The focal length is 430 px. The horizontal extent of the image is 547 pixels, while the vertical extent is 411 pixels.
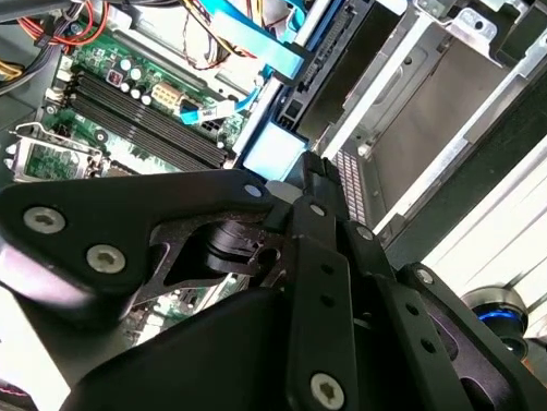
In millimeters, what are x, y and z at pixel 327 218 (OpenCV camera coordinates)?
(16, 4, 127)

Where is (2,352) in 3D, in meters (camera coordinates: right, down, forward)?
(-0.050, 0.027, 0.079)

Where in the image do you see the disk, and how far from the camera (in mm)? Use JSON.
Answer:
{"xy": [344, 55], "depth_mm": 182}

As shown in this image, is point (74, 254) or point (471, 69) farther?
point (471, 69)

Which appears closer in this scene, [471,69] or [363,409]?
[363,409]

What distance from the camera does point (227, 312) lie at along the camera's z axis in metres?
0.081

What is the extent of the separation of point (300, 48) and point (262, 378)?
11.2 centimetres

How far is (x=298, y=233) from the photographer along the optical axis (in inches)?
4.35

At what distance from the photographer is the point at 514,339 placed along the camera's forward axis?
1.276 feet

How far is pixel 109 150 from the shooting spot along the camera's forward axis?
37.0cm

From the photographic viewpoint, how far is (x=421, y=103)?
0.997 feet

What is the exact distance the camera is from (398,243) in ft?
0.666

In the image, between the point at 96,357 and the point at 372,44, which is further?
the point at 372,44

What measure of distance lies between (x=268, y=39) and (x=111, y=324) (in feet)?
0.359

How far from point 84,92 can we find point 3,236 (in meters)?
0.309

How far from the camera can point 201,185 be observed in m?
0.107

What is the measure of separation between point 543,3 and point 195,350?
162 millimetres

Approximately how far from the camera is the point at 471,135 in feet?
0.585
